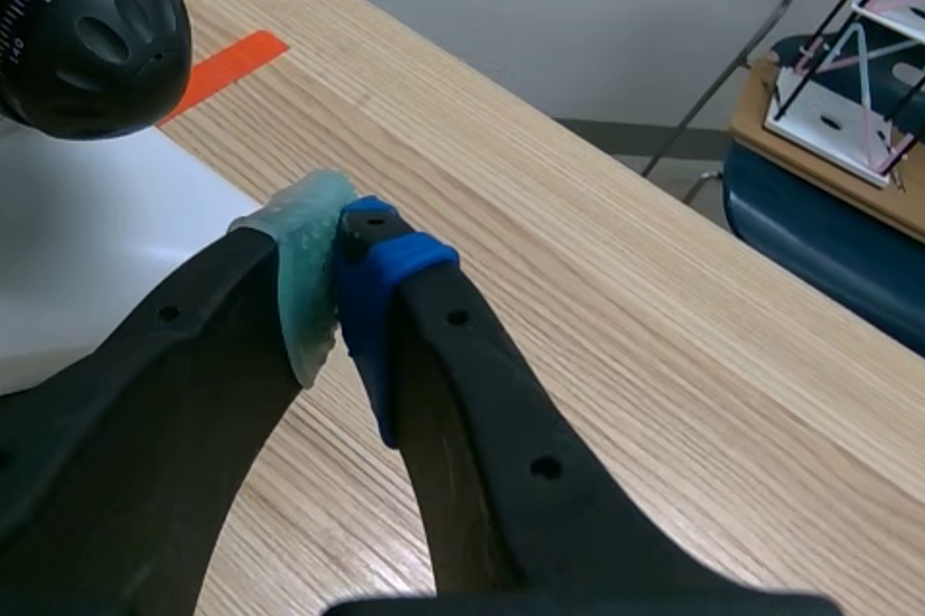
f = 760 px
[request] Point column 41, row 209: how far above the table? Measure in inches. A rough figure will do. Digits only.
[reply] 2
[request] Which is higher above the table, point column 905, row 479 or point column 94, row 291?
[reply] point column 94, row 291
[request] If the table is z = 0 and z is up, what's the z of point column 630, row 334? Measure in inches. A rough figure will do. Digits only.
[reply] 0
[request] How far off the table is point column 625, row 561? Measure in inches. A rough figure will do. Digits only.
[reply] 7
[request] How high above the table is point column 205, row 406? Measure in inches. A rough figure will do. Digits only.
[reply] 6
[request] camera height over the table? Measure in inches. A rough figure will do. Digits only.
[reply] 10
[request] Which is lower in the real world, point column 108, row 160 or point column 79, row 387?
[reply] point column 108, row 160
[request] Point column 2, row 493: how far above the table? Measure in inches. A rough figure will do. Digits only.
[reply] 7
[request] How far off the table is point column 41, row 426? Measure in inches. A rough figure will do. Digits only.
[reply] 7
